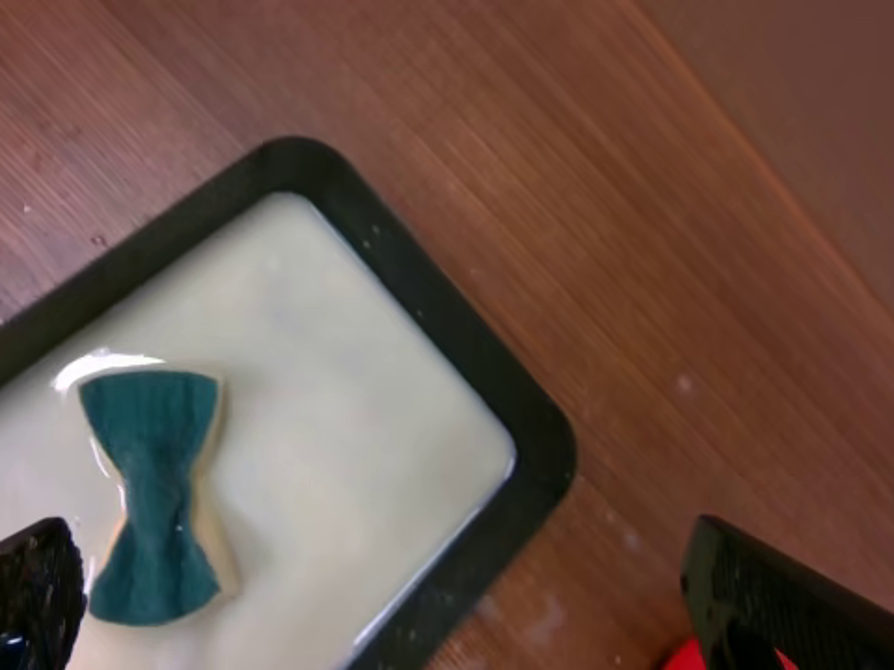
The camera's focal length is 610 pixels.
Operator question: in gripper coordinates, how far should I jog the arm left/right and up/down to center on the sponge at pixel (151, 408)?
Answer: 8.1 cm left, 4.4 cm down
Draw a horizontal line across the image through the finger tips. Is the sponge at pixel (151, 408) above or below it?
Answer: Above
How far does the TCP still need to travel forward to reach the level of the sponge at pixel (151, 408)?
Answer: About 11.0 cm
